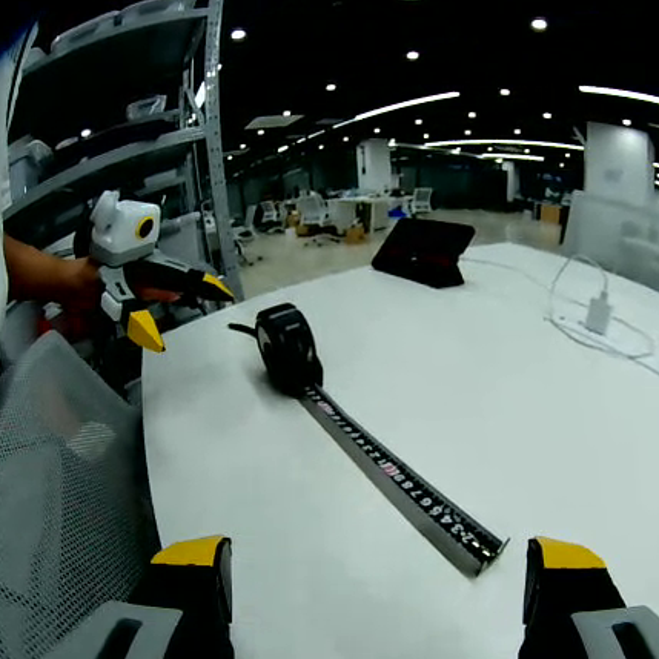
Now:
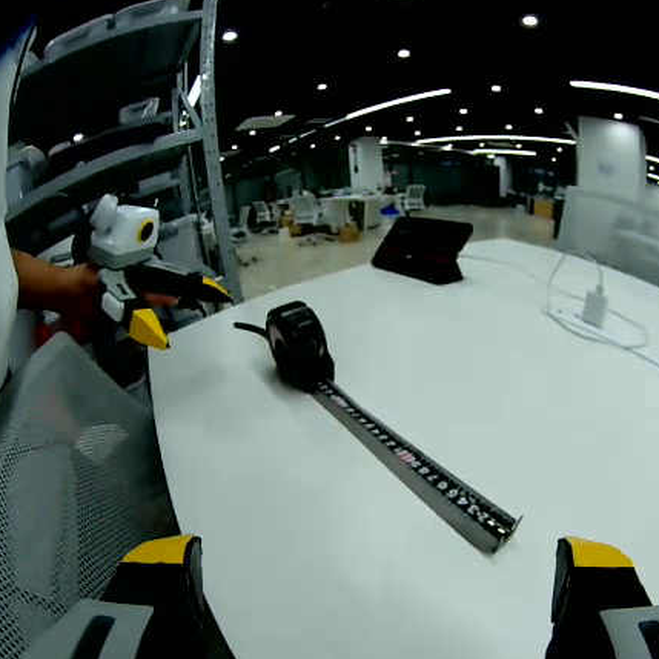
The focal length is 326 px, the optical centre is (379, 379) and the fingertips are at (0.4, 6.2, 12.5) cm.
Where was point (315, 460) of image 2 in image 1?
[297, 468]
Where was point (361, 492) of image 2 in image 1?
[341, 504]
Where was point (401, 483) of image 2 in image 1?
[384, 497]
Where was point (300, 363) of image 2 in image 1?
[287, 367]
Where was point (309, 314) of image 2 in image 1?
[297, 316]
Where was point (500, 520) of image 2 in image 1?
[486, 541]
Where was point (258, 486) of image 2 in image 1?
[239, 492]
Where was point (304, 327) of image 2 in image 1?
[292, 331]
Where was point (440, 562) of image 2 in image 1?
[418, 583]
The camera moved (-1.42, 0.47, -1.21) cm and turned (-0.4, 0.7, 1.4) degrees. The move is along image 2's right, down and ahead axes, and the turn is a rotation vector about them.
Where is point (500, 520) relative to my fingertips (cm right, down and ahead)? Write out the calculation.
In image 1: (486, 541)
Lens distortion: too large to triangulate
Estimated depth ≈ 19.3 cm
Right of the camera ≈ 8.1 cm
Down from the camera ≈ 9.4 cm
Offset = (right, down, depth) − fingertips = (8.1, 9.4, 19.3) − (0.4, 6.2, 12.5) = (7.7, 3.2, 6.8) cm
If I closed now, would that point be between the fingertips? no
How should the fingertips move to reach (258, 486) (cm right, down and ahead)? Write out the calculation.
In image 1: (239, 492)
Lens distortion: too large to triangulate
Estimated depth ≈ 24.3 cm
Right of the camera ≈ -9.9 cm
Down from the camera ≈ 8.7 cm
Offset = (right, down, depth) − fingertips = (-9.9, 8.7, 24.3) − (0.4, 6.2, 12.5) = (-10.3, 2.5, 11.8) cm
If I closed now, would that point be between the fingertips? no
